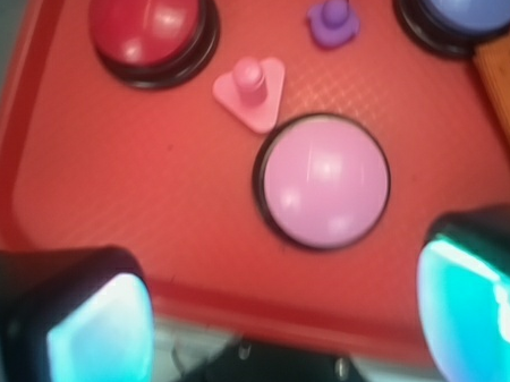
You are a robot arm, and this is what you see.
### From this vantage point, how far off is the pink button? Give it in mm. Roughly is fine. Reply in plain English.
Roughly 211 mm from the viewpoint.

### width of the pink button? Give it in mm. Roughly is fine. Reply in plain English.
I'd say 78 mm.

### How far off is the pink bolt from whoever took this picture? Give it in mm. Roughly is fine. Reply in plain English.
Maybe 204 mm.

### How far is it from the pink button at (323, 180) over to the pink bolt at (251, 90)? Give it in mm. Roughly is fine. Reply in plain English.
Looks like 65 mm.

